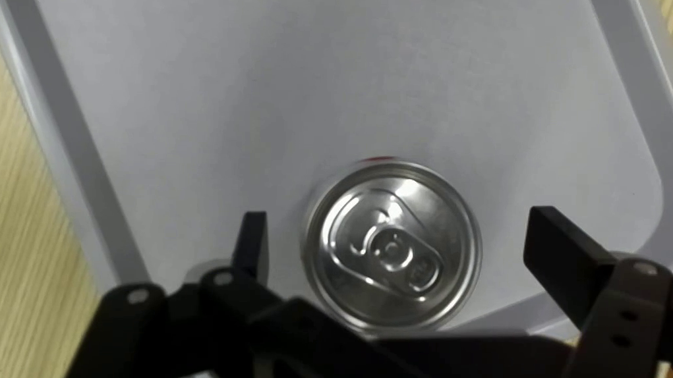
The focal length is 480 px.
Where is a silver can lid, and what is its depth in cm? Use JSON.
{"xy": [391, 240], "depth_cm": 24.7}
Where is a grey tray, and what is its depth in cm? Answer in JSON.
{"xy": [231, 66], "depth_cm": 25.3}
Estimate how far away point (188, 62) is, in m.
0.252
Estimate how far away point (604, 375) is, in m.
0.077
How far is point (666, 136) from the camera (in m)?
0.252
